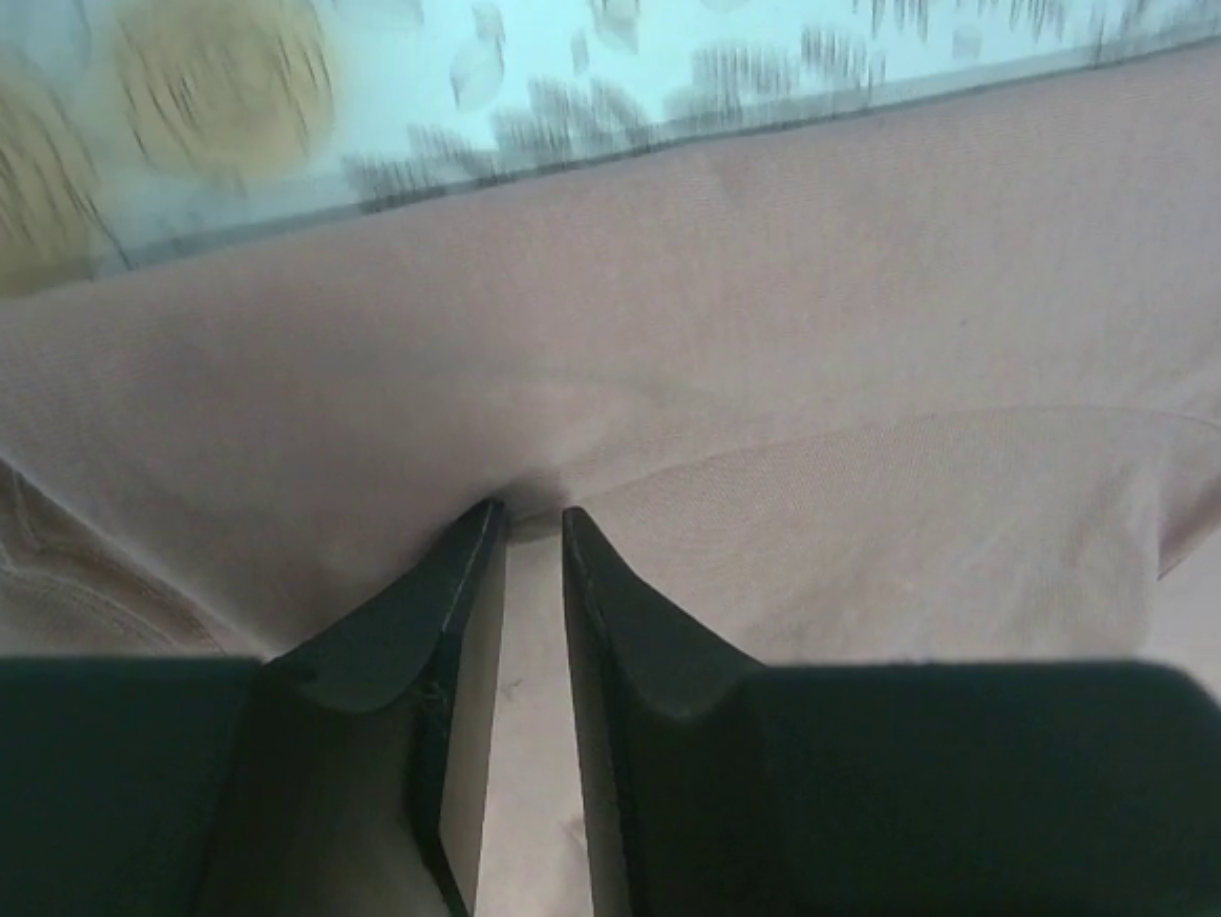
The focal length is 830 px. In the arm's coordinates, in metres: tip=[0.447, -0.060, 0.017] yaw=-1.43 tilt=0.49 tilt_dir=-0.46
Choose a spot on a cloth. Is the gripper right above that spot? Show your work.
Cloth: pixel (873, 376)
Where the gripper would land: (523, 516)
Gap right in the image ~ 0.071 m
Gap up in the image ~ 0.018 m
Image right, in the arm's axes = (cos(yaw), sin(yaw)) = (cos(-1.43), sin(-1.43)) = (0.140, -0.990)
Image up, in the arm's axes = (-sin(yaw), cos(yaw)) = (0.990, 0.140)
Move = gap right * image right + gap up * image up = 0.071 * (0.140, -0.990) + 0.018 * (0.990, 0.140) = (0.028, -0.068) m
New position = tip + move = (0.447, -0.060) + (0.028, -0.068) = (0.475, -0.128) m
Length of the move = sqrt(0.028**2 + (-0.068)**2) = 0.074 m
Lined up (within 0.02 m)? 0.074 >= 0.02, so no
